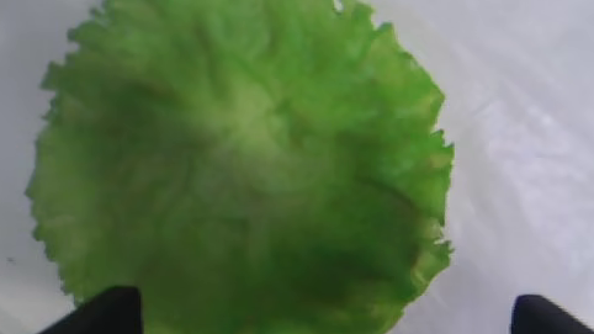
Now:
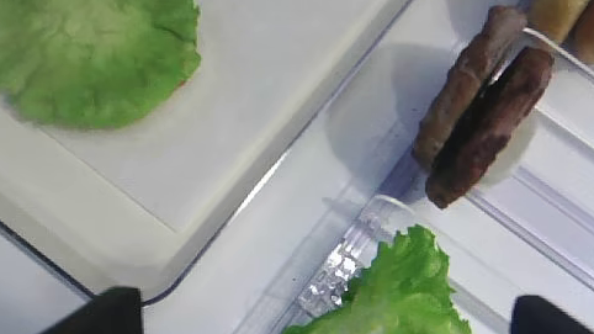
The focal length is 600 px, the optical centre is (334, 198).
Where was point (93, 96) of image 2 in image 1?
[252, 323]
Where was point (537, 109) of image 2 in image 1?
out of view
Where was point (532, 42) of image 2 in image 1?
out of view
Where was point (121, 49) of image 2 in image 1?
[298, 230]
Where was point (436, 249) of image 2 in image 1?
out of view
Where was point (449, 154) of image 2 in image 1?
out of view
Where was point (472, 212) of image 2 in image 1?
out of view
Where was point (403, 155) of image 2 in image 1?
out of view
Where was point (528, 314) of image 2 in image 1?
on the gripper
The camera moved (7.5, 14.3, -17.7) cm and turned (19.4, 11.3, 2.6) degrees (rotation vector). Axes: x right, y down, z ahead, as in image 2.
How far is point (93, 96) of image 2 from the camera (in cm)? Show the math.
Same point in image 1: (252, 323)
Lens distortion: small
Corrected for the turn = (252, 323) rotated by (-19.4, -11.3, -2.6) degrees = (115, 583)
Parallax in y = 583 - 96 = 487 px
Pixels from centre = 583 - 198 = 385 px
Depth = (focal length * move down - pixels from centre * move ahead) / parallax = (600 * 14.3 - 385 * (-17.7)) / 487 = (8580 - (-6814.5)) / 487 = 15394.5 / 487 = 31.6 cm
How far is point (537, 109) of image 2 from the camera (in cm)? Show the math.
Same point in image 1: out of view, so can't triangulate
Depth by eye ≈ 36.4 cm
